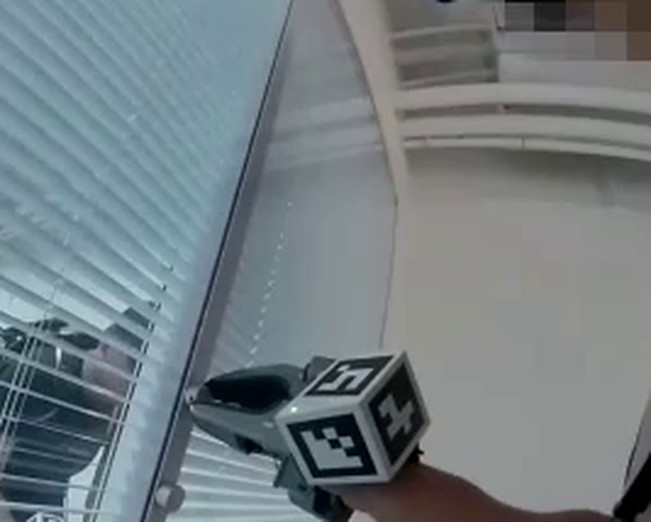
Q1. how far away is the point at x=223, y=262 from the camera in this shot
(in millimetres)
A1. 430

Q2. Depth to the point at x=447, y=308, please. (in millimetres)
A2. 1568

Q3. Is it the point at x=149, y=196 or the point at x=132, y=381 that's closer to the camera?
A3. point at x=132, y=381

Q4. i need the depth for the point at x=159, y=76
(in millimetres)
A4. 375

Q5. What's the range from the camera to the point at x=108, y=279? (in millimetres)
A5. 286

